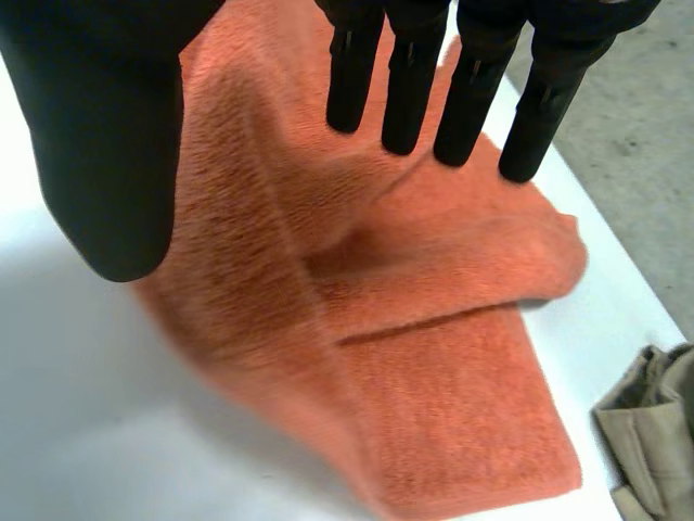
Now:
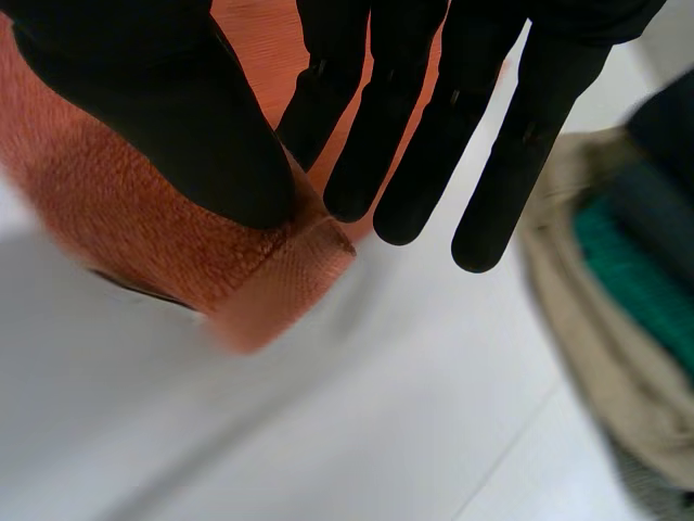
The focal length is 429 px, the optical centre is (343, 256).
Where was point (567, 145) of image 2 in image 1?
[666, 416]
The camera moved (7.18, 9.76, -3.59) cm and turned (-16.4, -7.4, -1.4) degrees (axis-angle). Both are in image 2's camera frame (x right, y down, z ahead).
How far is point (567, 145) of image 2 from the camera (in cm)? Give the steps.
Match in image 1: (666, 416)
Lens distortion: small
Corrected for the turn = (666, 416) rotated by (16.4, 7.4, 1.4) degrees = (732, 305)
Disparity in x = 732 - 567 = 165 px
Pixels from centre = 732 - 343 = 389 px
Depth = (focal length * move right - pixels from centre * move ahead) / disparity = (429 * 7.18 - 389 * (-3.59)) / 165 = (3080.22 - (-1396.51)) / 165 = 4476.73 / 165 = 27.1 cm
